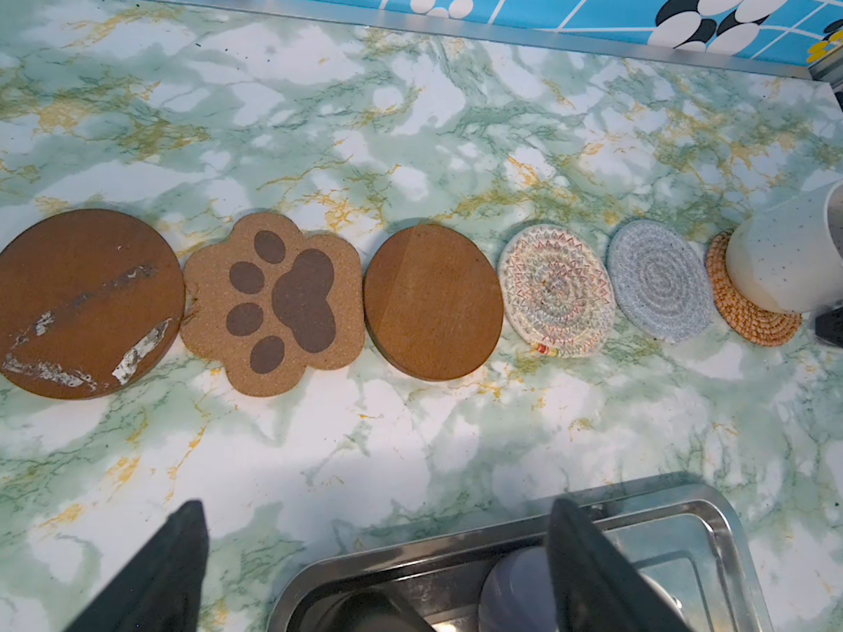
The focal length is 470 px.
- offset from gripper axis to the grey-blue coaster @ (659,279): right 257mm, down 115mm
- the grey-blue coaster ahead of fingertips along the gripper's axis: 301mm
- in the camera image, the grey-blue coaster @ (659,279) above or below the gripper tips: above
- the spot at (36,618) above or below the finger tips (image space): below
